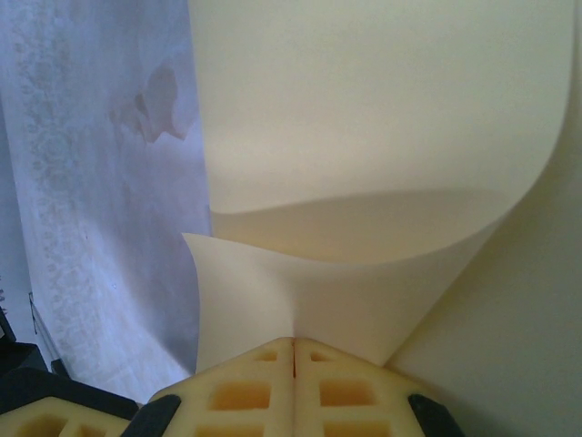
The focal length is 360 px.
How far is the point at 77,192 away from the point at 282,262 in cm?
22.0

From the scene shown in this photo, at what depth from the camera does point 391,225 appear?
0.07 m

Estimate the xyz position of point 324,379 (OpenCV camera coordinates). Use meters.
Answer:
(0.007, 0.031, 0.071)

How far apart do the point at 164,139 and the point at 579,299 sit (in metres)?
0.14

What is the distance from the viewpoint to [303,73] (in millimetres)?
82

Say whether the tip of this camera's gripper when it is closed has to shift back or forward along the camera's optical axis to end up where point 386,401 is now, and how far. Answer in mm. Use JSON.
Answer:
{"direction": "back", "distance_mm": 31}

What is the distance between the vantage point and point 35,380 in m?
0.10

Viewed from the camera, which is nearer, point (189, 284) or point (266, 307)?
point (266, 307)

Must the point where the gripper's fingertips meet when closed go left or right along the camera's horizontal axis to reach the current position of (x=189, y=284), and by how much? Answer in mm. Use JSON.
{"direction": "left", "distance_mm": 41}

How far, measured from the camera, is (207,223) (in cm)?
12.4

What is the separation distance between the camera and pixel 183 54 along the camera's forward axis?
0.12m

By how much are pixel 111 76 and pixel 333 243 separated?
0.15 meters

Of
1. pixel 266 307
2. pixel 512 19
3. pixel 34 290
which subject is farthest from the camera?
pixel 34 290

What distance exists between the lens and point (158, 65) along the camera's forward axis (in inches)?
5.27

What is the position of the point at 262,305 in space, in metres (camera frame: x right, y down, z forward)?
(-0.008, 0.024, 0.105)

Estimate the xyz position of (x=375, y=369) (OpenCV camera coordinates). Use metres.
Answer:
(0.017, 0.030, 0.073)

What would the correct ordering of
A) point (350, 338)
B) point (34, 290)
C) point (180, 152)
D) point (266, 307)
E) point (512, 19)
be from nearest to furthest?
point (512, 19) < point (350, 338) < point (266, 307) < point (180, 152) < point (34, 290)

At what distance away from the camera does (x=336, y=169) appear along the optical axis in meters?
0.08

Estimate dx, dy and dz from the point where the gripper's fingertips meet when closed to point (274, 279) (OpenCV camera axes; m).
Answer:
(-0.005, -0.019, 0.006)

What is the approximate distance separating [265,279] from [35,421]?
0.07 meters

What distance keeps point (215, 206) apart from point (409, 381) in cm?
7.8

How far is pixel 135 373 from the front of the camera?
216 mm

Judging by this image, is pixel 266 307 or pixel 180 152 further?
pixel 180 152

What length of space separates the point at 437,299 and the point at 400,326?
0.035 feet

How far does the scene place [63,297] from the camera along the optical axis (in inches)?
14.34

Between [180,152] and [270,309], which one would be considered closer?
[270,309]

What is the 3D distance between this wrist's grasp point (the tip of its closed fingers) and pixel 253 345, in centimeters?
2.3
